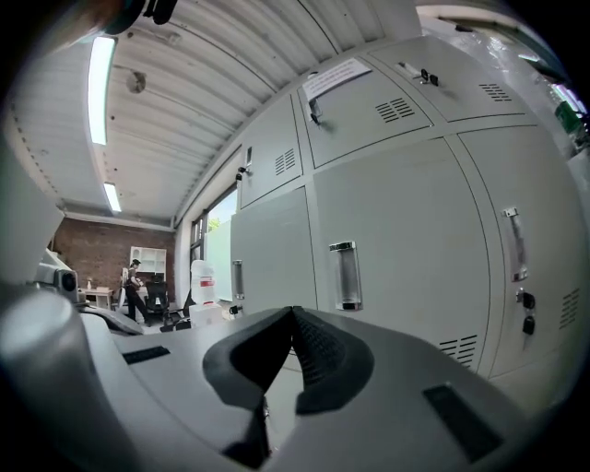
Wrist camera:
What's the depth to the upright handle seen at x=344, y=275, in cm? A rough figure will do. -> It's about 22 cm away.
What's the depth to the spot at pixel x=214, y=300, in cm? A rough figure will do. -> It's about 128 cm away.
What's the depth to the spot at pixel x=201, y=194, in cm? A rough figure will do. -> It's about 224 cm away.
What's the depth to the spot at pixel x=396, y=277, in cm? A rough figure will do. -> It's about 17 cm away.
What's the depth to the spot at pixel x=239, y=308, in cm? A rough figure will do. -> It's about 34 cm away.
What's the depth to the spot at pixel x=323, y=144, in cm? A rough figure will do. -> It's about 28 cm away.
